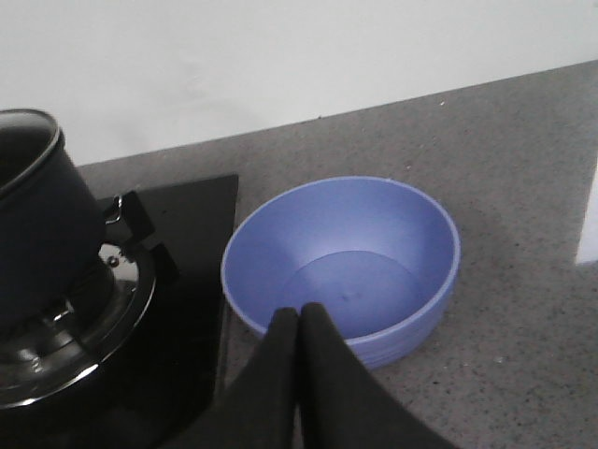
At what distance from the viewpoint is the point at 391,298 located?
0.33m

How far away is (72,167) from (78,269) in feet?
0.23

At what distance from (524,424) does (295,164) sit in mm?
335

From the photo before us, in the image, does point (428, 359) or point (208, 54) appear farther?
point (208, 54)

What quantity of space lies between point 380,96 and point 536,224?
11.34 inches

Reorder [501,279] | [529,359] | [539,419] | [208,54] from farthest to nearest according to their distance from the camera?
[208,54] → [501,279] → [529,359] → [539,419]

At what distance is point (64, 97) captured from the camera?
55.0 cm

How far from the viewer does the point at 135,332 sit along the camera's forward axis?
1.175ft

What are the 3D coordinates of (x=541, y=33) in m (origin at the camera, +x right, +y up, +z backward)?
(0.287, 0.218, -0.554)

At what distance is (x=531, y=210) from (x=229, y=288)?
0.847 feet

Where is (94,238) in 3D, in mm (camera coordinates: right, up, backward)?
(-151, -18, -334)

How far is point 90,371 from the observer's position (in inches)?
13.05

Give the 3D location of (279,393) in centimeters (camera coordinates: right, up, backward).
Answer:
(-0.4, -2.9, -7.5)

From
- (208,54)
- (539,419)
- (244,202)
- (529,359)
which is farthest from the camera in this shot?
(208,54)

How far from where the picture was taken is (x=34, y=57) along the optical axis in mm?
519

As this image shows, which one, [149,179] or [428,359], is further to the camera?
[149,179]

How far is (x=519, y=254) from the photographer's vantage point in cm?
34.7

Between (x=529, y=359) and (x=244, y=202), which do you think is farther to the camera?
(x=244, y=202)

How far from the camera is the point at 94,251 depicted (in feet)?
1.10

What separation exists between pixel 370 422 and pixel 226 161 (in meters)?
0.50

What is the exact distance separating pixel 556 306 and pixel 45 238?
0.33 metres

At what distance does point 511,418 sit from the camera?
25.8cm

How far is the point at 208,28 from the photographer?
520 mm
